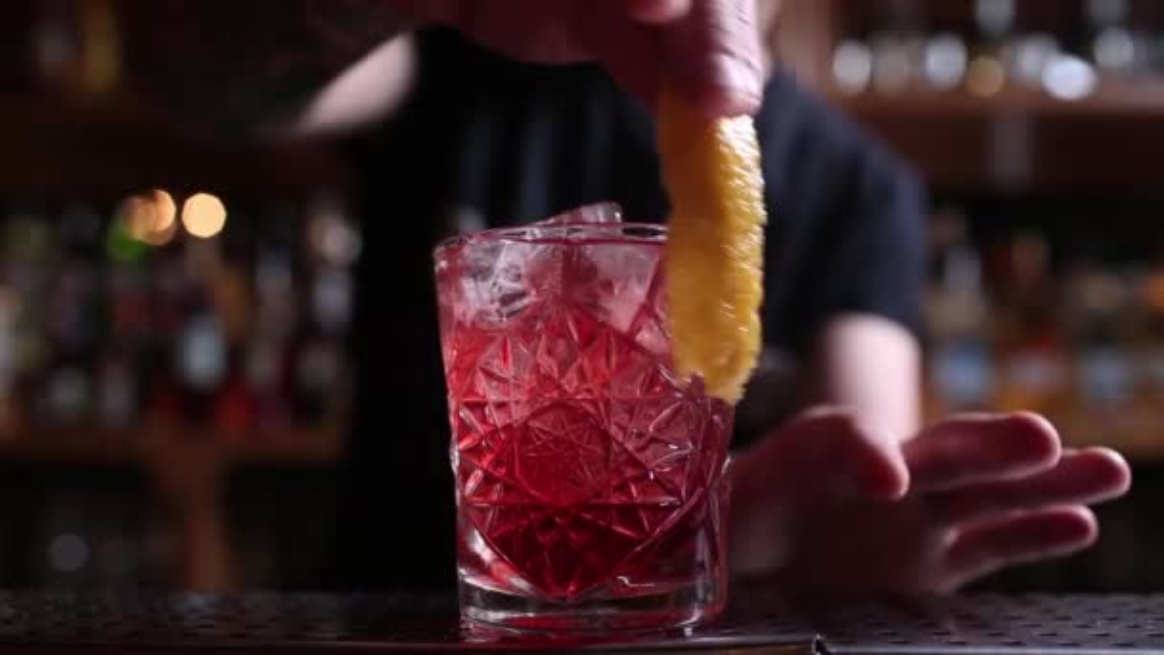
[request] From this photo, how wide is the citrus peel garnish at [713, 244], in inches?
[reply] Looks like 1.1 in.
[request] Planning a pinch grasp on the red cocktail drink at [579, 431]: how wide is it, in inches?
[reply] Around 3.2 in across.
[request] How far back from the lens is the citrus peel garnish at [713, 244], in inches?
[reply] Approximately 22.1 in.
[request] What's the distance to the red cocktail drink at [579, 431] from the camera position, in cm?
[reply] It's roughly 59.4 cm from the lens.
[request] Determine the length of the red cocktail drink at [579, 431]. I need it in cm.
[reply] Around 12.1 cm, longest side.
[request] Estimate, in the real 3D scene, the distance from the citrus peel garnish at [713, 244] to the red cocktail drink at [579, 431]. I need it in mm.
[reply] Approximately 73 mm.
